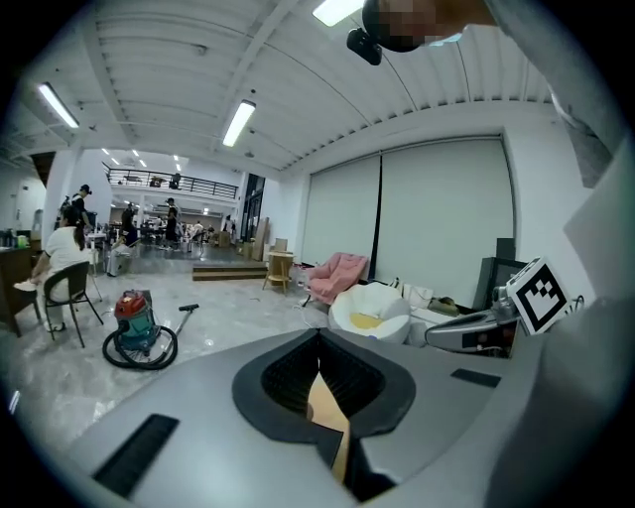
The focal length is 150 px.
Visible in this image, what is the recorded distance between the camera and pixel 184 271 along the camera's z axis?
8.870 ft

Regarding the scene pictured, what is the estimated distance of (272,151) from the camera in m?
2.82

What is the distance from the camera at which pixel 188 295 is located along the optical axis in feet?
6.03

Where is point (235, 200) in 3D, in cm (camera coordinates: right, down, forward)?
(-447.6, -310.8, 748.9)

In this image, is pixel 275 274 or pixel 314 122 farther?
pixel 275 274

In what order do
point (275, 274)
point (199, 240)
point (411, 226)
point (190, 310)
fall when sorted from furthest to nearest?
1. point (199, 240)
2. point (275, 274)
3. point (411, 226)
4. point (190, 310)

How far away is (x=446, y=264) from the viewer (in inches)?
57.03

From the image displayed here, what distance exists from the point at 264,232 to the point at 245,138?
7.907 feet

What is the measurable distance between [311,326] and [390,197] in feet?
6.76

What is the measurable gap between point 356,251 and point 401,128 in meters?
1.95

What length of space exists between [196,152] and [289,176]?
2287mm

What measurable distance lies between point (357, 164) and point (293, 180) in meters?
1.75

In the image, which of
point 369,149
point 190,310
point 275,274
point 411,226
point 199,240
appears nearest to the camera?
point 190,310

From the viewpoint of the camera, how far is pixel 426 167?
1570 millimetres

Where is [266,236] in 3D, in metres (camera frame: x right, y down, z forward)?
(-1.470, -0.593, 4.285)

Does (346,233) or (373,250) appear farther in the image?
(346,233)

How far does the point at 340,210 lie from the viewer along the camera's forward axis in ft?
8.73

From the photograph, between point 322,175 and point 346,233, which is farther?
point 322,175

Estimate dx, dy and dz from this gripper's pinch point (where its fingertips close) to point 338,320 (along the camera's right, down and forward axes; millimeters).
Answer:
(227, 616, 1370)

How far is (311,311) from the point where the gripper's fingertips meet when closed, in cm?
211.0

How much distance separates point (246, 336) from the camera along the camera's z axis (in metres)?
1.30

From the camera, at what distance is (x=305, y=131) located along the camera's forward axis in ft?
7.08

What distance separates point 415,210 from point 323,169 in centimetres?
214.8

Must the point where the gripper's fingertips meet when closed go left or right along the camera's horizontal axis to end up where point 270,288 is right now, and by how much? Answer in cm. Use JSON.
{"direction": "left", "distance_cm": 90.1}

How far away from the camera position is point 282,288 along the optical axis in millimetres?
2940

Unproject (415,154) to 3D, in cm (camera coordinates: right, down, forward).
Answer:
(140.3, -145.6, 165.7)

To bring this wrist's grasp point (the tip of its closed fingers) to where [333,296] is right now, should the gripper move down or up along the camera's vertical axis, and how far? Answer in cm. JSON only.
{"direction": "down", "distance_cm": 44.0}
